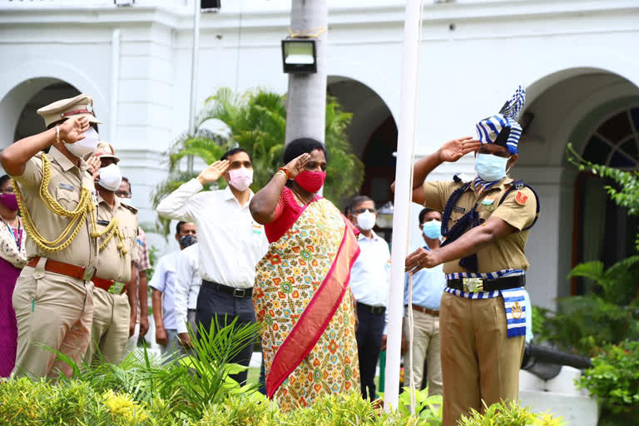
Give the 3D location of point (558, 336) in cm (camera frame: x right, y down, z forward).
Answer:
(347, 179, 1288)

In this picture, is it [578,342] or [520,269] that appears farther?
[578,342]

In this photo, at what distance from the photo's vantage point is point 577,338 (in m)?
12.7

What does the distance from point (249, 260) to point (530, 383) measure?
3.73 meters

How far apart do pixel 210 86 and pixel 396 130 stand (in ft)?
13.2

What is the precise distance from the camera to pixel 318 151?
5.31m

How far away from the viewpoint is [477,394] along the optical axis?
189 inches

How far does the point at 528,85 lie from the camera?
13125mm

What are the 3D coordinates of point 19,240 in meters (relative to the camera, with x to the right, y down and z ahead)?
(-2.24, 0.20, 6.63)

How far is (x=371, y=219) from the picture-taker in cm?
826

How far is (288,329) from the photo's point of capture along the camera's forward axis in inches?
197

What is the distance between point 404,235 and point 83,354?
231cm

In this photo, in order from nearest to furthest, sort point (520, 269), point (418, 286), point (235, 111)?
point (520, 269) → point (418, 286) → point (235, 111)

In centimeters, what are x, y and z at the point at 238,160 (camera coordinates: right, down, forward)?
(-56, -36, 616)

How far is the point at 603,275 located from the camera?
13.3 metres

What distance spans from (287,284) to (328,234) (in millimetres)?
390

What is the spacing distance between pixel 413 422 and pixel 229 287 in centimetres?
294

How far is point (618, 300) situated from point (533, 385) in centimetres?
530

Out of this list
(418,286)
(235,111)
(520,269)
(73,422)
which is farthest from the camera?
(235,111)

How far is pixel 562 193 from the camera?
1539 centimetres

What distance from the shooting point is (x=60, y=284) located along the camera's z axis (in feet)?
16.0

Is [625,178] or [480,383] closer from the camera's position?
[480,383]

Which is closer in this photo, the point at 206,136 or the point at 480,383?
the point at 480,383
